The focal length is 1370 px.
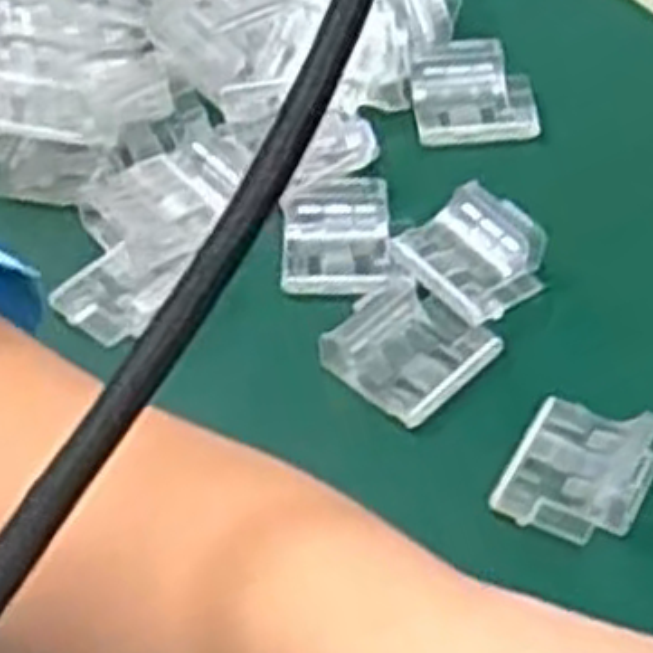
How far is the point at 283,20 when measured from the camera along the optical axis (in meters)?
0.329

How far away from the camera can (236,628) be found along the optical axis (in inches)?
6.87

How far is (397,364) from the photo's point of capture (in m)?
0.279

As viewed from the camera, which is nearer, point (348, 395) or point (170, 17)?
point (348, 395)

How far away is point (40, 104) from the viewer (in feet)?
1.033

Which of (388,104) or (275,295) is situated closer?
(275,295)

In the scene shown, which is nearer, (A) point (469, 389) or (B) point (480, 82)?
(A) point (469, 389)

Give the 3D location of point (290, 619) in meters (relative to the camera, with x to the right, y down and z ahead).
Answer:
(-0.005, 0.037, 0.173)

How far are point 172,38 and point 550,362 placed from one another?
117mm

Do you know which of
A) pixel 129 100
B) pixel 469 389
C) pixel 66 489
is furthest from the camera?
pixel 129 100

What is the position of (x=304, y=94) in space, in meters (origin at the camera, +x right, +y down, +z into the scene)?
(-0.003, -0.031, 0.182)

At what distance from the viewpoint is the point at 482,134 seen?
32.4 centimetres

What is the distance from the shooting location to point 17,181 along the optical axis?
317 mm

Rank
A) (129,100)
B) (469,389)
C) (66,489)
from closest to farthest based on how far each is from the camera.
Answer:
(66,489) < (469,389) < (129,100)

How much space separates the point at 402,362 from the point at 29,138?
4.04 inches

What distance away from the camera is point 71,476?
0.539ft

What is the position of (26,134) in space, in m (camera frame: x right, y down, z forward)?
(-0.067, -0.043, 0.313)

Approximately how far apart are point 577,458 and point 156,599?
0.351 ft

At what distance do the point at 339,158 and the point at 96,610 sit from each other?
0.497 ft

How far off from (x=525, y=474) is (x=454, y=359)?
0.030 meters

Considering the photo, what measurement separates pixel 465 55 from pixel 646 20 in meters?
0.057

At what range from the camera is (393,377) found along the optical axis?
10.90 inches

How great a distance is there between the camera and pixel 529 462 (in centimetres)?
26.0
